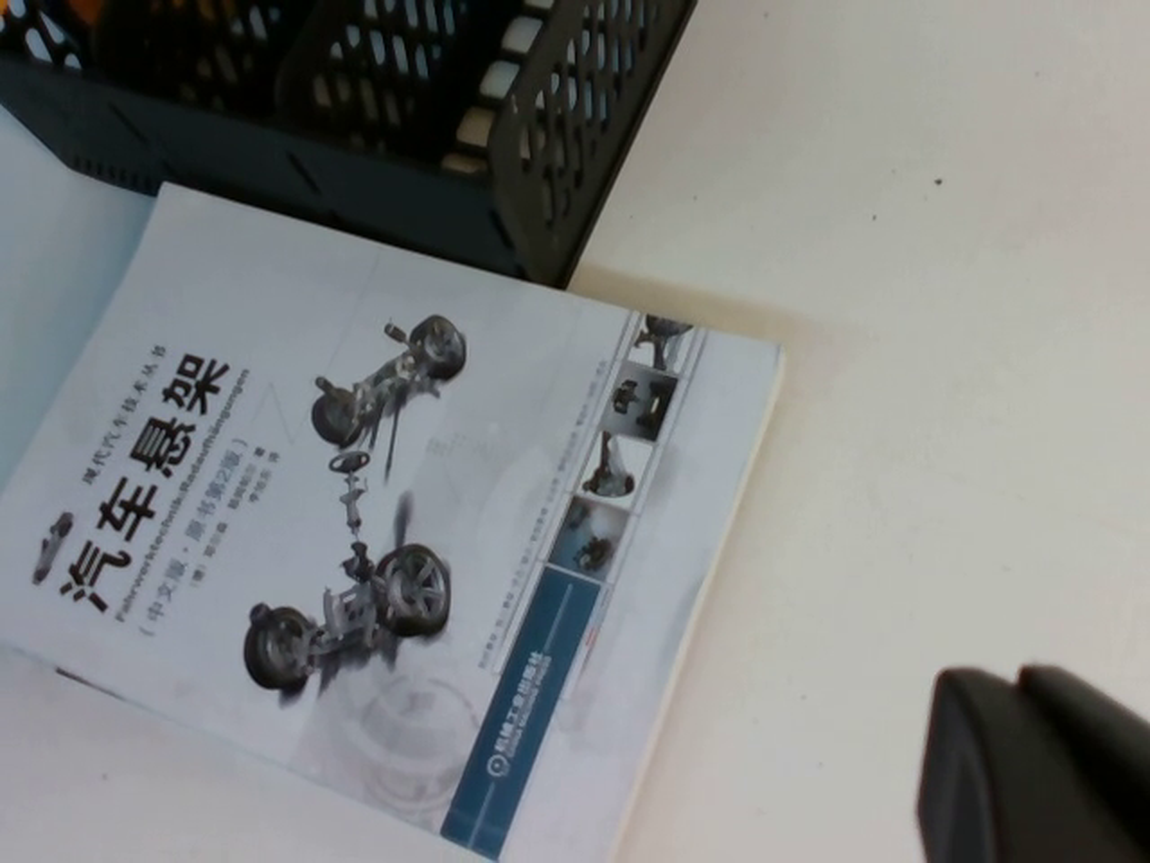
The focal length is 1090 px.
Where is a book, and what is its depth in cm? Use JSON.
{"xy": [369, 511], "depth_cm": 40.1}
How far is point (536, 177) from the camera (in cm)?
38.7
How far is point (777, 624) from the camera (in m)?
0.382
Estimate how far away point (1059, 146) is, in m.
0.424
